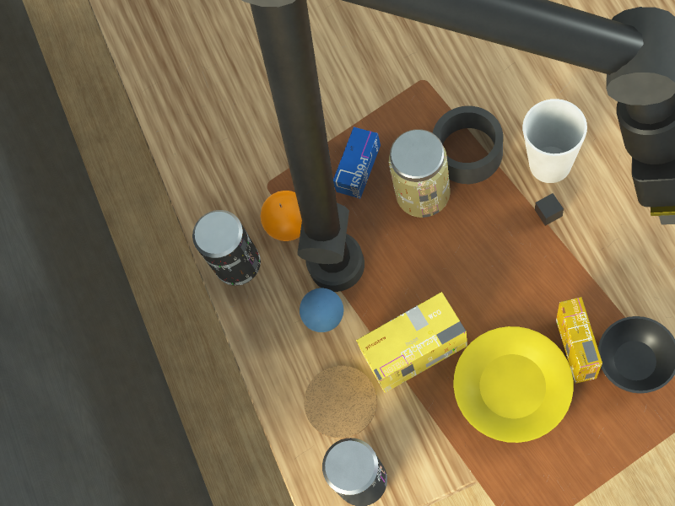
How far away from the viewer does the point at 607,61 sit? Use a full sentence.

As far as I can tell, the point at 607,61 is 0.89 m from the camera.

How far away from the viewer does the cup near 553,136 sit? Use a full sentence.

As far as I can tell, the cup near 553,136 is 1.44 m from the camera.

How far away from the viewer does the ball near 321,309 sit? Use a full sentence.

As far as I can tell, the ball near 321,309 is 1.37 m from the camera.

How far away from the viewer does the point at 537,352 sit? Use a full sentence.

As far as I can tell, the point at 537,352 is 1.36 m from the camera.

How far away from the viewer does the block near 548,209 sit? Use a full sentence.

As far as I can tell, the block near 548,209 is 1.41 m from the camera.

